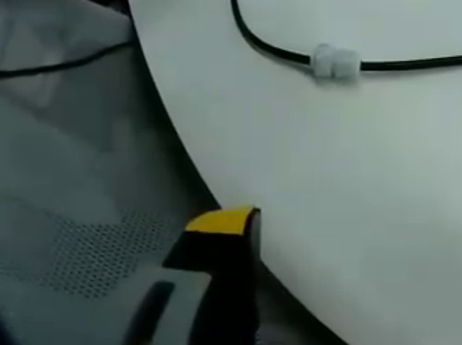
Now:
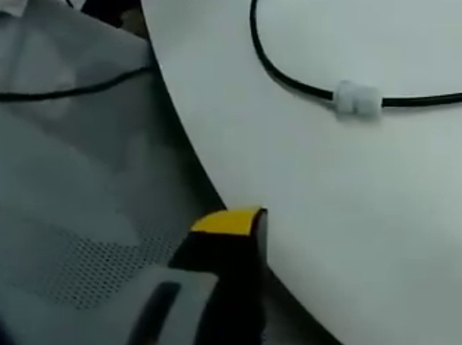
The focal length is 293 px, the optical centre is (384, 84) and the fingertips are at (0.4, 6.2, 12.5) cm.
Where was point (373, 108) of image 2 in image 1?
[352, 71]
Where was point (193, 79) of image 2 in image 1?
[173, 52]
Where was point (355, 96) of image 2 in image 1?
[334, 59]
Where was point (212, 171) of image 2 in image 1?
[193, 150]
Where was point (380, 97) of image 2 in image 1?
[359, 61]
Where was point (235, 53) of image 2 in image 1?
[215, 26]
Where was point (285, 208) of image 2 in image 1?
[271, 189]
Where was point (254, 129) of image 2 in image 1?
[232, 99]
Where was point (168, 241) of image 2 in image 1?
[153, 221]
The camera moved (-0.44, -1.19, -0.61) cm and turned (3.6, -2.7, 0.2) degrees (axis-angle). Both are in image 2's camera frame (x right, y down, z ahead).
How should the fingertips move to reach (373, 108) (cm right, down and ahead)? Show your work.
Same point in image 1: (352, 71)
Lens distortion: small
With the camera's turn undone = (352, 71) rotated by (-3.6, 2.7, -0.2) degrees = (366, 90)
Parallax in y = 90 - 108 = -18 px
Pixels from centre = 90 - 84 = 6 px
Depth = (focal length * move down - pixels from centre * move ahead) / parallax = (293 * (-1.19) - 6 * (-0.61)) / (-18) = (-348.67 - (-3.66)) / (-18) = -345.01 / (-18) = 19.2 cm
Right of the camera = (x - centre x) * depth / focal length = (373 - 384) * 19.2 / 293 = -0.7 cm
Down from the camera = (y - centre y) * depth / focal length = (108 - 84) * 19.2 / 293 = 1.6 cm
Offset = (right, down, depth) - fingertips = (-0.7, 1.6, 19.2) - (0.4, 6.2, 12.5) = (-1.1, -4.6, 6.7) cm
Between the fingers? no
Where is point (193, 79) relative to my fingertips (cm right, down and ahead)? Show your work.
Same point in image 1: (173, 52)
Lens distortion: too large to triangulate
Depth by eye: about 24.5 cm
Right of the camera: about -18.8 cm
Down from the camera: about -0.5 cm
Offset = (right, down, depth) - fingertips = (-18.8, -0.5, 24.5) - (0.4, 6.2, 12.5) = (-19.2, -6.7, 12.0) cm
Between the fingers? no
